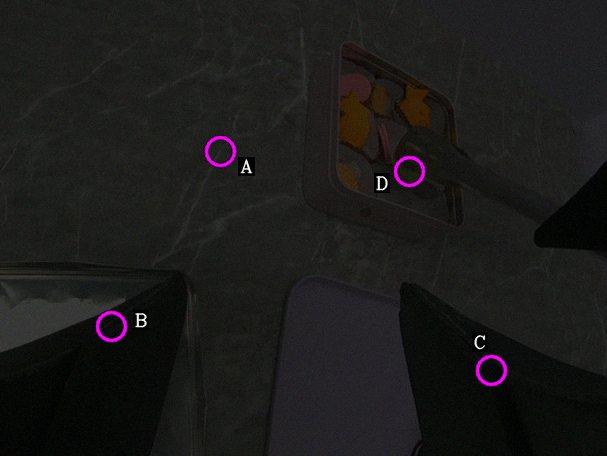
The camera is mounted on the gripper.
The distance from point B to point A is 33.1 cm.
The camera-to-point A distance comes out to 41.5 cm.
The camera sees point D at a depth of 45.9 cm.
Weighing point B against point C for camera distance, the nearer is point C.
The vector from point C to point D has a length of 39.9 cm.
